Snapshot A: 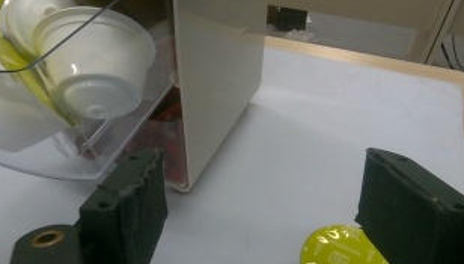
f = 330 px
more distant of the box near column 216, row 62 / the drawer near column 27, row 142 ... box
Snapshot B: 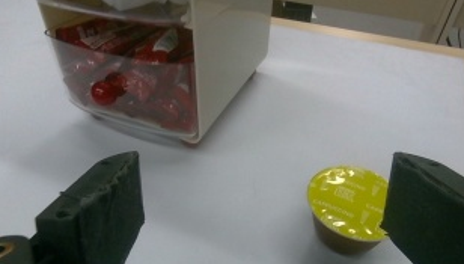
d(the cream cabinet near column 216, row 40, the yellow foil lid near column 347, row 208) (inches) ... 5.3
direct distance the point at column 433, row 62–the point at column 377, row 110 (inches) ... 5.8
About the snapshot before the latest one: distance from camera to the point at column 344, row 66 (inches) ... 16.9
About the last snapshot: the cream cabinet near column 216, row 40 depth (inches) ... 8.7
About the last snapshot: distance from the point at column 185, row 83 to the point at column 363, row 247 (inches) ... 5.6
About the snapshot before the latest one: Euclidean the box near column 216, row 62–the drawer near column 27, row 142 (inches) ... 4.7
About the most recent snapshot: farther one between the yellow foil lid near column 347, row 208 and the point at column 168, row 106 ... point at column 168, row 106
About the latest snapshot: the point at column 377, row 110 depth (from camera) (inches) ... 12.2
